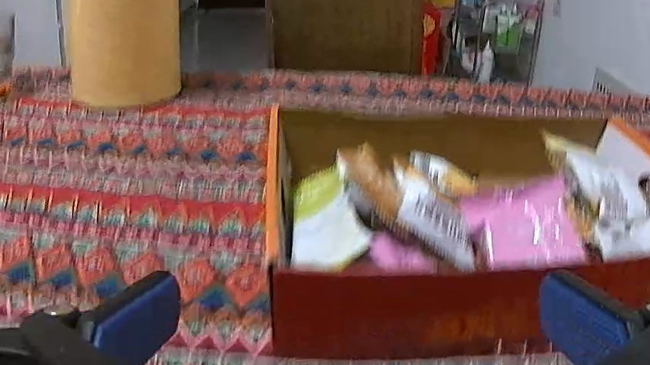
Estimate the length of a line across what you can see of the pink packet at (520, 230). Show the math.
Actual size ≈ 6.0 cm
Endpoints: (477, 244), (568, 216)
Apparent size = √((568 − 477)² + (244 − 216)²) = 95 px
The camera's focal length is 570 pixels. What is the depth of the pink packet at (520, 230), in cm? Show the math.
Distance = focal length × actual size / apparent size = 570 × 6.0 / 95 = 36.0 cm
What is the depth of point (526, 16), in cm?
215.3
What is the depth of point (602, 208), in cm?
35.4
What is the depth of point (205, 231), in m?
0.409
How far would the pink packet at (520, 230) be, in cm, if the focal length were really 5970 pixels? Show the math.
Distance = focal length × actual size / apparent size = 5970 × 6.0 / 95 = 377.1 cm
